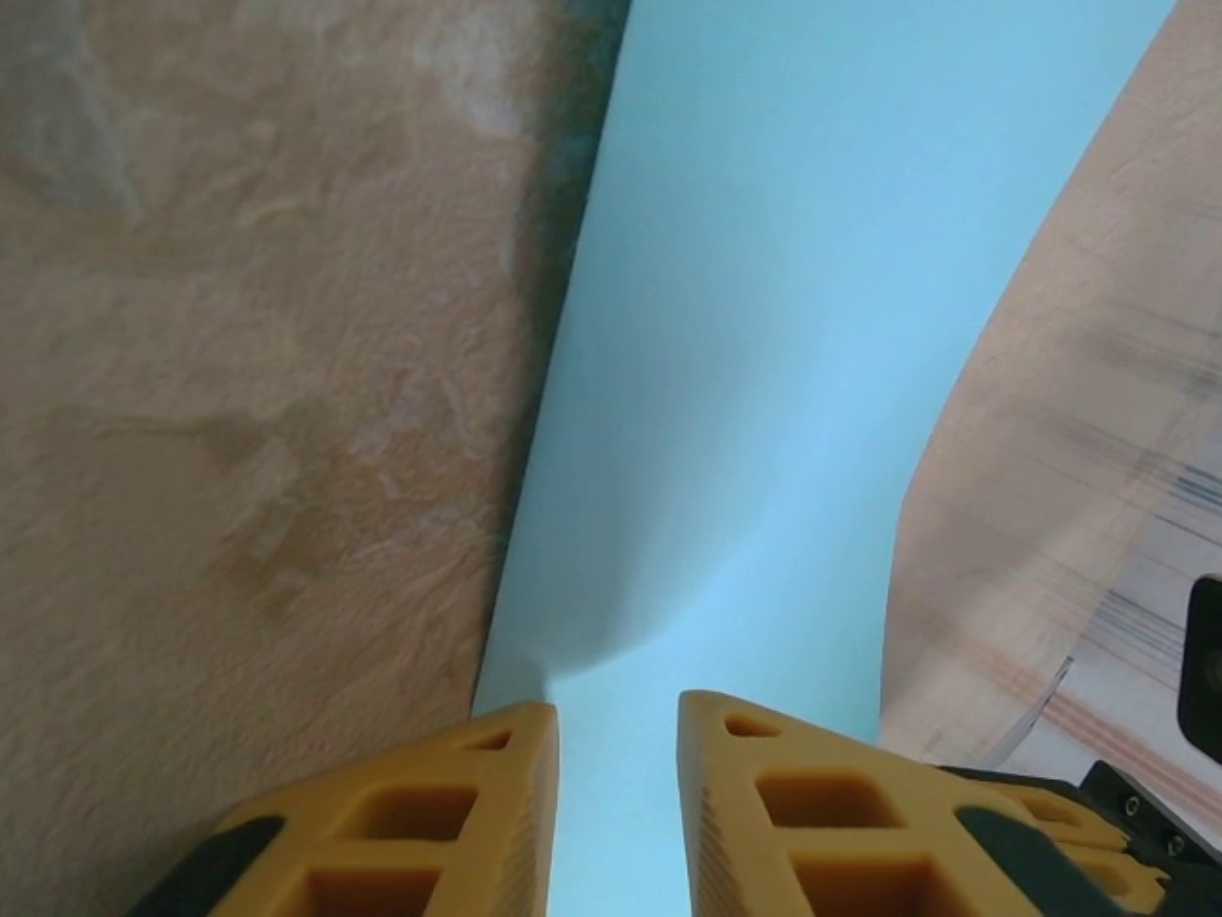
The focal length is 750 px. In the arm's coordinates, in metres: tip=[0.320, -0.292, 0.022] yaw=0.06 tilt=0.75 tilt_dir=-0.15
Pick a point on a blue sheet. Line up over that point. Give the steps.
Blue sheet: at (829, 176)
Going straight down, the gripper lands at: (583, 701)
Gap right in the image ≈ 0.037 m
Gap up in the image ≈ 0.060 m
Image right, in the arm's axes = (cos(yaw), sin(yaw)) = (cos(0.06), sin(0.06)) = (0.998, 0.060)
Image up, in the arm's axes = (-sin(yaw), cos(yaw)) = (-0.060, 0.998)
Move = gap right * image right + gap up * image up = 0.037 * (0.998, 0.060) + 0.060 * (-0.060, 0.998) = (0.033, 0.062) m
Goal = tip + move = (0.320, -0.292) + (0.033, 0.062) = (0.353, -0.230) m
Distance to move = sqrt(0.033^2 + 0.062^2) = 0.070 m
Lined up to begin with (within 0.02 m)? 0.070 >= 0.02, so no
